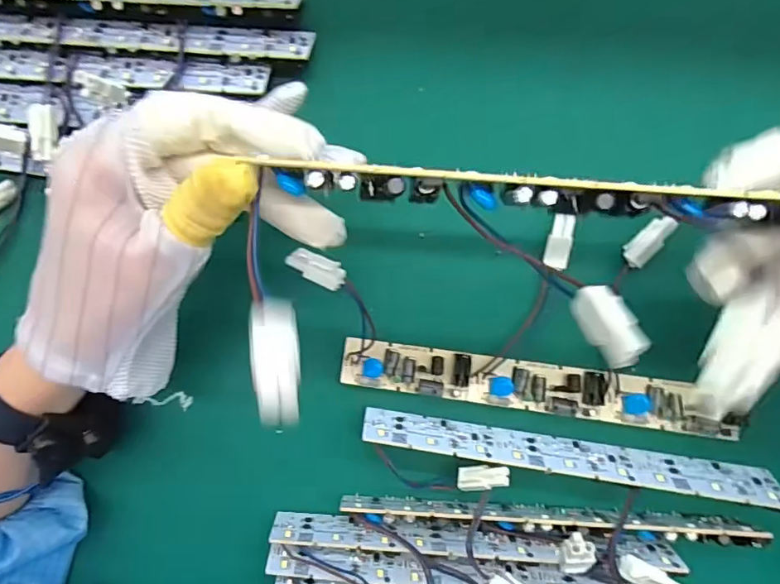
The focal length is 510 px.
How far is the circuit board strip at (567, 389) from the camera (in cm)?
24.9
